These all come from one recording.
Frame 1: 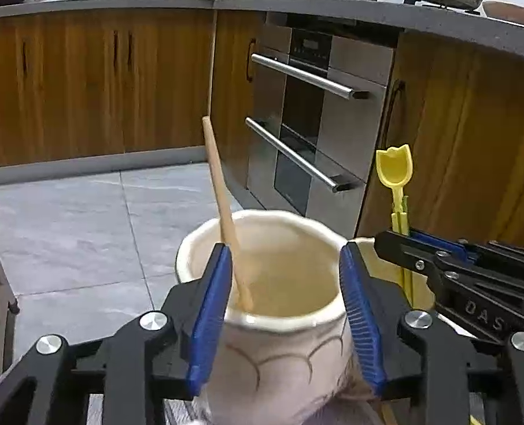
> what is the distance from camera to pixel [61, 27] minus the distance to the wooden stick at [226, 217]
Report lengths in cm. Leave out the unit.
92.8
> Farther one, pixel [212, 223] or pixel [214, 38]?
pixel [214, 38]
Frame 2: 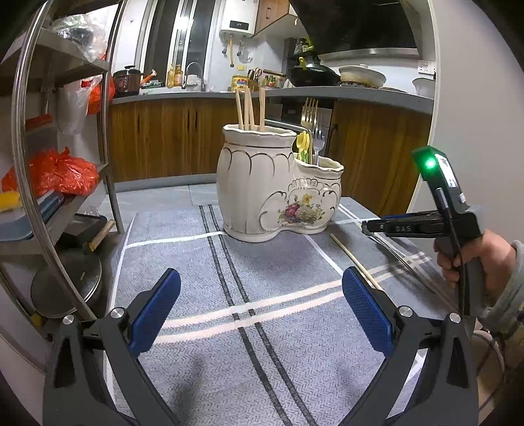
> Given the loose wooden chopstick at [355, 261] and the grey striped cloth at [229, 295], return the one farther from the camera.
loose wooden chopstick
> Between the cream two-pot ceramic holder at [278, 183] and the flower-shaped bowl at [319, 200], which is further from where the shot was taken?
flower-shaped bowl
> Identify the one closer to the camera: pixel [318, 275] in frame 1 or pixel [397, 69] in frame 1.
pixel [318, 275] in frame 1
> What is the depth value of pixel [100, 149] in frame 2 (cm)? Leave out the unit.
117.4
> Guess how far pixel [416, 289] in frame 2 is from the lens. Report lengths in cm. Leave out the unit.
18.4
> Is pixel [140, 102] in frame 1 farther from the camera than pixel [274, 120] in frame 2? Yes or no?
yes
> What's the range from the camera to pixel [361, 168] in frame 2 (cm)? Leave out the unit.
57.0
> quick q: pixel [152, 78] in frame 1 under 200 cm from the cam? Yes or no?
yes
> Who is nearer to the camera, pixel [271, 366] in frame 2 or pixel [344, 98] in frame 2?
pixel [271, 366] in frame 2
